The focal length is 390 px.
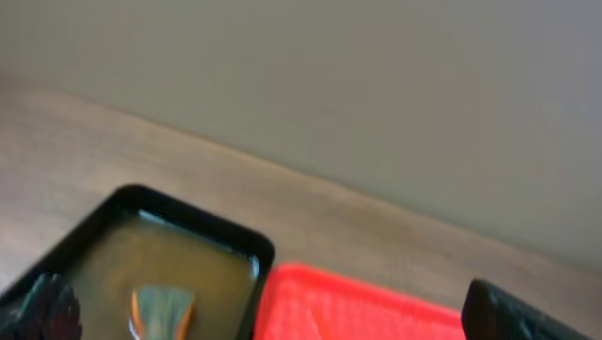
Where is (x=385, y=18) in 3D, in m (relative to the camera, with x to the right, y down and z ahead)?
(0.112, -0.203, 0.527)

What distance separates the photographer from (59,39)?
1.830 feet

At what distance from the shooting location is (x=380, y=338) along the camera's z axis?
0.417 metres

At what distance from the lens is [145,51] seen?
563 mm

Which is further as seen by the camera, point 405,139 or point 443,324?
point 405,139

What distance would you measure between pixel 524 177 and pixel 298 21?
16.93 inches

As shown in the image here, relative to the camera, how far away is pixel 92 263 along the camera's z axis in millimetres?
360

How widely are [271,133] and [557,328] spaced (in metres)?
0.563

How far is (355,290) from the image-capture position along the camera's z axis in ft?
1.476

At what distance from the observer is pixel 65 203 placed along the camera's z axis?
16.26 inches

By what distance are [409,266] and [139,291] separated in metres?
0.359

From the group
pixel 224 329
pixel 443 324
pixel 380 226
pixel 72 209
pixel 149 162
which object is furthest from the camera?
pixel 380 226

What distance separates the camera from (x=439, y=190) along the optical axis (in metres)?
0.659

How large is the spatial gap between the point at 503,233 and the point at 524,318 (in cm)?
69.4

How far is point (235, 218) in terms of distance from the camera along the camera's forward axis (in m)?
0.496

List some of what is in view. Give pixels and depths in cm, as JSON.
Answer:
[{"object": "orange-and-green sponge", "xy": [161, 320], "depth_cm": 30.9}]

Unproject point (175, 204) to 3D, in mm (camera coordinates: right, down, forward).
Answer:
(-139, 39, 423)

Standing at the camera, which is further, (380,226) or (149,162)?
(380,226)
